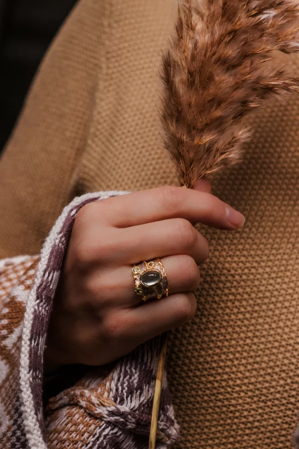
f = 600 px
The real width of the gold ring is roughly 0.019 m.
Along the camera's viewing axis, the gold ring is 0.283 m out.
